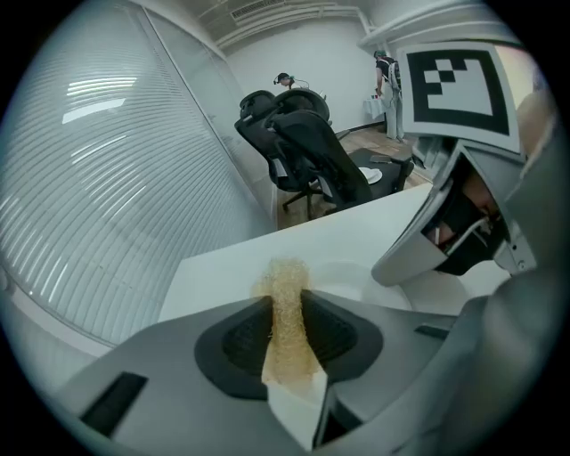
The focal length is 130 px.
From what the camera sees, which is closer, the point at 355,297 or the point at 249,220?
the point at 355,297

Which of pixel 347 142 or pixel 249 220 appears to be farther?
pixel 347 142

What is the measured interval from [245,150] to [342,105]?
270.1 centimetres

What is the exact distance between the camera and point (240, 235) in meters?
0.774

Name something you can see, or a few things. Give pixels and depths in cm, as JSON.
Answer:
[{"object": "plate", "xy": [351, 278], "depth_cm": 14.1}]

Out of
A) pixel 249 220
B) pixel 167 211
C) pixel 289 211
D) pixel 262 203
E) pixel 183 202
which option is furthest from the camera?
pixel 289 211

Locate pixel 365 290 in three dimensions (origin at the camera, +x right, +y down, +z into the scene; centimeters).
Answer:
(9.1, 7.3, 12.5)

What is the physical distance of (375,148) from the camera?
1.787 meters

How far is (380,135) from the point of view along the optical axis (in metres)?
2.045

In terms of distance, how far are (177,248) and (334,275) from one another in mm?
479

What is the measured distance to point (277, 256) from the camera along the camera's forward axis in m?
0.210

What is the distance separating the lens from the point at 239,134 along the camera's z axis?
1155 mm

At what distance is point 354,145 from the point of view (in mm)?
2056

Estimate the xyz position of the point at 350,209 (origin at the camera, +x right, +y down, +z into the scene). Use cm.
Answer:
(11.7, -2.5, 21.5)

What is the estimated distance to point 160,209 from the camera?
1.153ft

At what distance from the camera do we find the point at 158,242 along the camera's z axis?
0.320 meters

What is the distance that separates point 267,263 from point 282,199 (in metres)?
1.580

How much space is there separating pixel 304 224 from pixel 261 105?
847 mm
